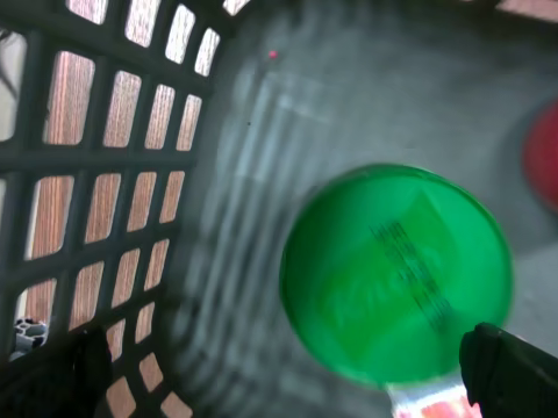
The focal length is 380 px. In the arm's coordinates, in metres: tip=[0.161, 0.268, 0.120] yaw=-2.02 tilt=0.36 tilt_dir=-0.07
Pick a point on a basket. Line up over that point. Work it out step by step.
Basket: at (412, 83)
Where the gripper would land: (297, 319)
Gap right in the image ~ 0.043 m
Gap up in the image ~ 0.084 m
Image right, in the arm's axes = (cos(yaw), sin(yaw)) = (cos(-2.02), sin(-2.02)) = (-0.434, -0.901)
Image up, in the arm's axes = (-sin(yaw), cos(yaw)) = (0.901, -0.434)
Move = gap right * image right + gap up * image up = 0.043 * (-0.434, -0.901) + 0.084 * (0.901, -0.434) = (0.057, -0.075) m
New position = tip + move = (0.161, 0.268) + (0.057, -0.075) = (0.218, 0.193) m
Length of the move = sqrt(0.057**2 + (-0.075)**2) = 0.094 m
Already lined up (within 0.02 m)? 0.094 >= 0.02, so no
